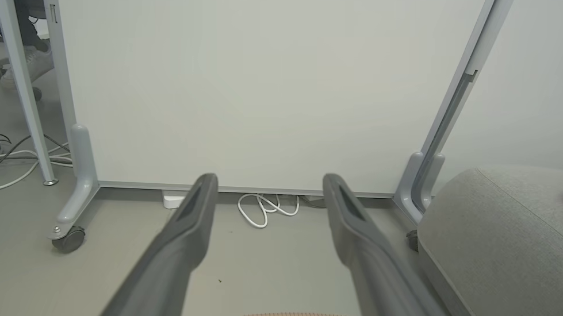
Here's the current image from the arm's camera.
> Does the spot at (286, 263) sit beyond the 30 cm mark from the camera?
Yes
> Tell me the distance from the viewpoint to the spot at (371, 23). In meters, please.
Along the camera's viewing axis, the spot at (371, 23) is 0.672 m out.
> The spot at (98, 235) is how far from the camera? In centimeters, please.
In this image, the depth of the spot at (98, 235) is roughly 70.3 cm.
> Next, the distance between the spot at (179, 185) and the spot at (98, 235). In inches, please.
The segment joining the spot at (179, 185) and the spot at (98, 235) has a length of 9.3 in.
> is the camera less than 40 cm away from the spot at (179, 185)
No
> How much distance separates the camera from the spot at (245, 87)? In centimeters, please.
From the viewpoint of this photo, the spot at (245, 87) is 70.5 cm away.
